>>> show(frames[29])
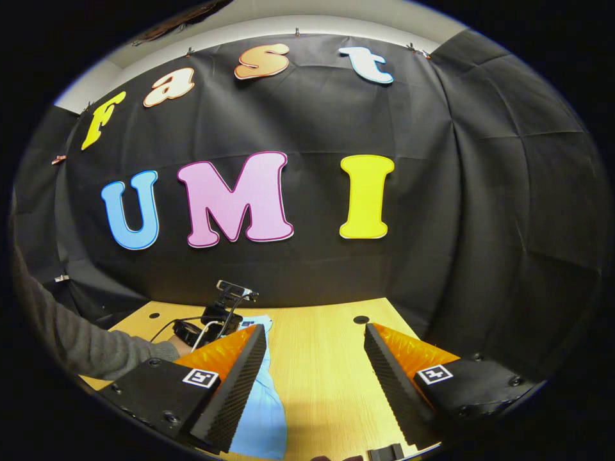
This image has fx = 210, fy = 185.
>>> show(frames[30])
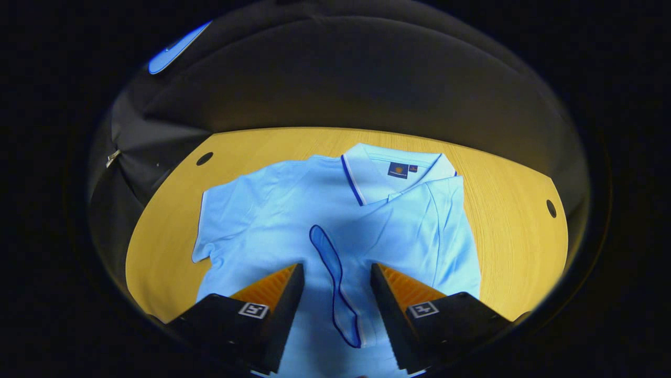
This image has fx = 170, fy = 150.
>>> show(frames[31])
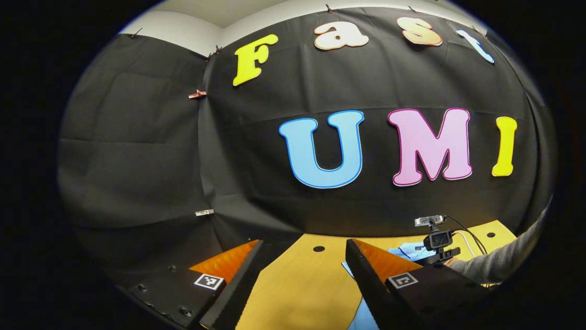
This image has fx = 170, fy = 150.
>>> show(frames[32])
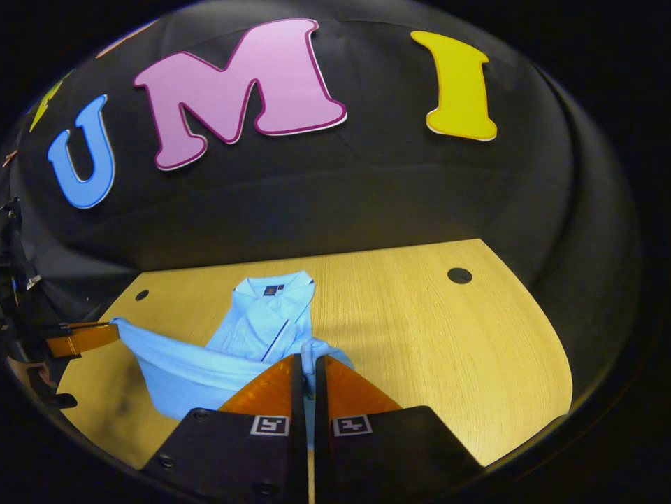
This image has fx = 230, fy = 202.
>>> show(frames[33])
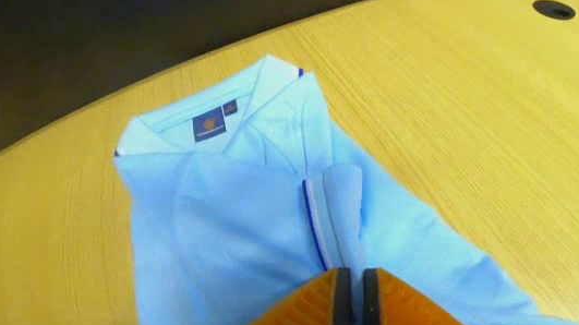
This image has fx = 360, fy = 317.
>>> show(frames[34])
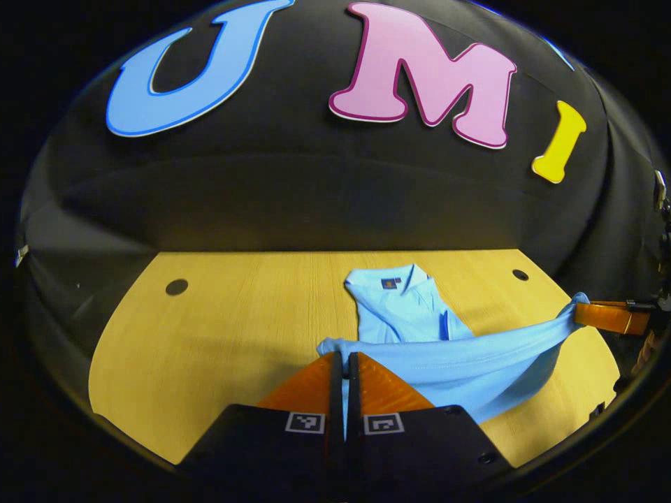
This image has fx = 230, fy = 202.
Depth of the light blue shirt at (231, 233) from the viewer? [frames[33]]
It's about 7.9 inches away.

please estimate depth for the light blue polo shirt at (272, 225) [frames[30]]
6.8 inches, roughly.

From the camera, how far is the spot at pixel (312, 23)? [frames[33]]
Looks like 13.0 inches.

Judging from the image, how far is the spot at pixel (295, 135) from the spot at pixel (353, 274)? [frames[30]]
Estimated: 10.8 inches.

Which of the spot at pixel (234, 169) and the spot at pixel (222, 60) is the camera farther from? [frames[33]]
The farther one is the spot at pixel (222, 60).

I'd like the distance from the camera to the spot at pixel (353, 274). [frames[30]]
5.4 inches, roughly.

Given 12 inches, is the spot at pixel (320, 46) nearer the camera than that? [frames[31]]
no

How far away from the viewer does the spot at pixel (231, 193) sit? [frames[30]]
I'd estimate 8.0 inches.

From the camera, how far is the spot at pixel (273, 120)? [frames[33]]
Looks like 10.0 inches.

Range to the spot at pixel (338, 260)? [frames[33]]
Maybe 6.7 inches.

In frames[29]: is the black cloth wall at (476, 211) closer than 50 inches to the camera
yes

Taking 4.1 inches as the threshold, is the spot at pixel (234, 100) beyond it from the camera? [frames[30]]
yes

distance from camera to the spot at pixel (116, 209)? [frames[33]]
Depth: 10.0 inches.

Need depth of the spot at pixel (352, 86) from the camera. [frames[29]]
About 20.6 inches.

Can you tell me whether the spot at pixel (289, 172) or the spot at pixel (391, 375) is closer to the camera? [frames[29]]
The spot at pixel (391, 375), it seems.

